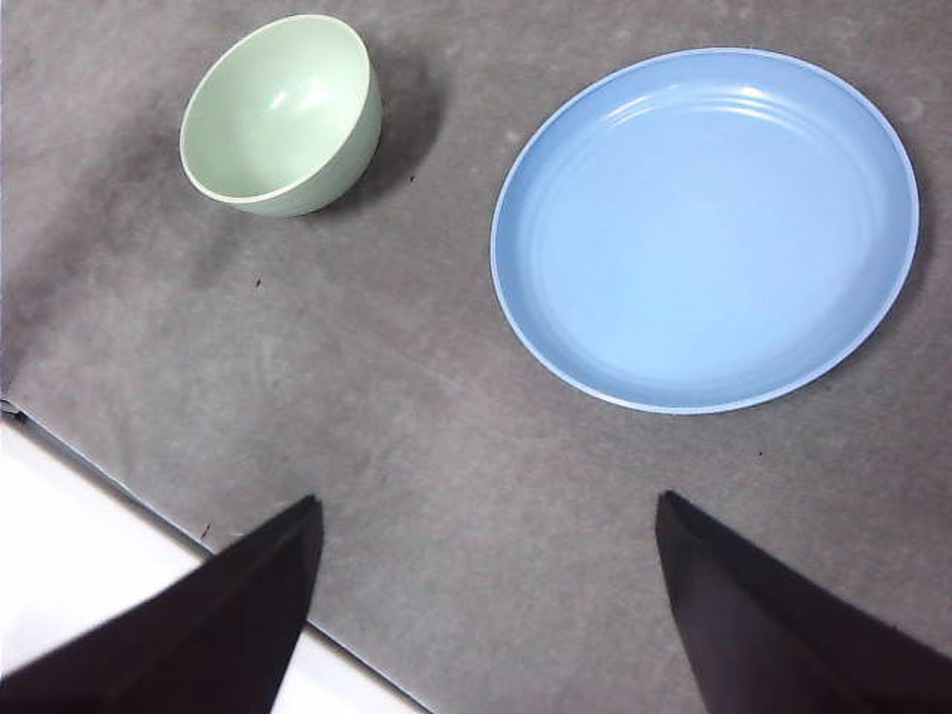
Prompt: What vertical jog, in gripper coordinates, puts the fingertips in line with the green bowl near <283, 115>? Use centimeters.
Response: Up: 5.8cm

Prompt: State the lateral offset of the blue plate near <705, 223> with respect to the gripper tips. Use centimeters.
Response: Right: 11.3cm

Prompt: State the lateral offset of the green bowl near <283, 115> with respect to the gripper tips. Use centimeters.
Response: Left: 14.3cm

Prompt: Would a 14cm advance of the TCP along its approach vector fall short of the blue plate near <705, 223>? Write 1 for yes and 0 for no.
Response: 1

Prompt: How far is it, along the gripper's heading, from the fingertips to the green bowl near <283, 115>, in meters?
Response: Around 0.397m

